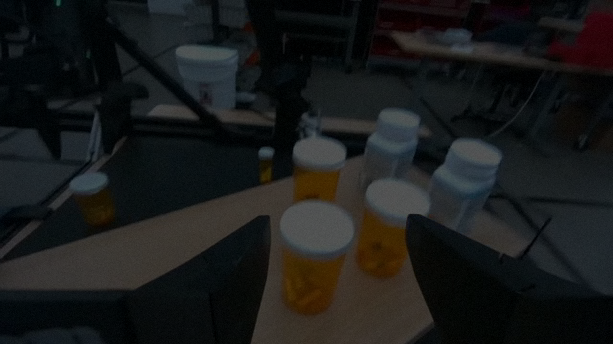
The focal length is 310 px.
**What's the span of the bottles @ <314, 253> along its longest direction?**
about 7.7 cm

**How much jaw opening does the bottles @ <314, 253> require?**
about 3.9 cm

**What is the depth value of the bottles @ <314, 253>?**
about 17.4 cm

